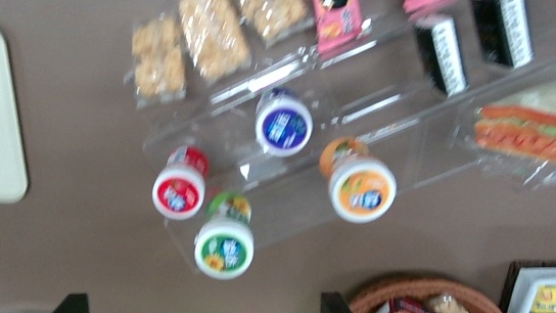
<question>What lateral offset separates the gum at pixel 225,244 from the gripper's fingertips? Give it in metres.</question>
<answer>Right by 0.001 metres.</answer>
<question>In the approach direction, what's the distance between the fingertips and the gum at pixel 225,244?
A. 0.054 metres
B. 0.205 metres
C. 0.402 metres
D. 0.105 metres</question>
<answer>B</answer>
